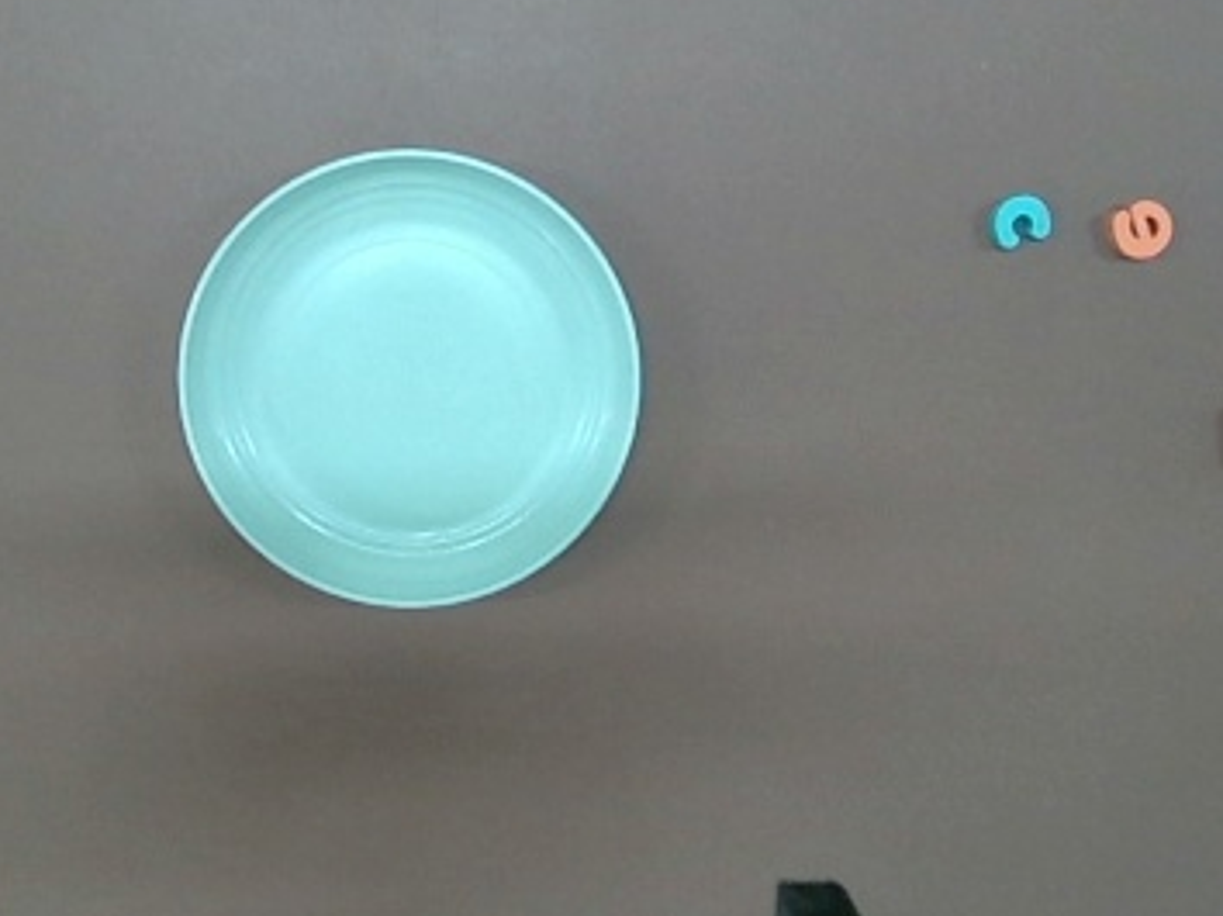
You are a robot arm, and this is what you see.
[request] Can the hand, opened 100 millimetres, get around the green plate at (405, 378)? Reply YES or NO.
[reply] NO
